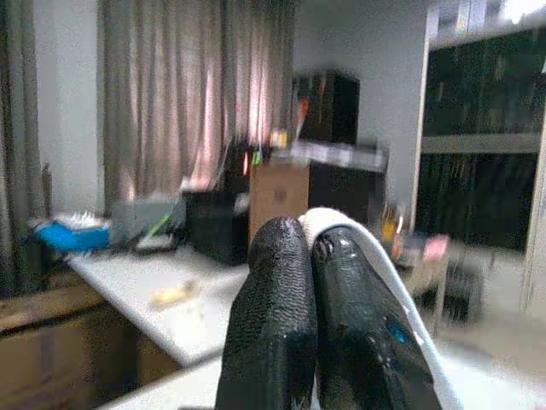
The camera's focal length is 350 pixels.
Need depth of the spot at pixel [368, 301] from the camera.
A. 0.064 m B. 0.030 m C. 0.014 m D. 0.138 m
A.
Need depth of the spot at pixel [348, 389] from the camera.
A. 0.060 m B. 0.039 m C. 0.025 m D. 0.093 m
A.
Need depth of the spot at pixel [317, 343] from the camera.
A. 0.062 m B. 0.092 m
A.
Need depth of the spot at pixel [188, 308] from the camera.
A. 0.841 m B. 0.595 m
A.
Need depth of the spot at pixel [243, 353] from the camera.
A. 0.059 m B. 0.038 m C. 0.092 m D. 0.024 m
A.
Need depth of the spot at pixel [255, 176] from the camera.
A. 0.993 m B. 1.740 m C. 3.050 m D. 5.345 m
A.
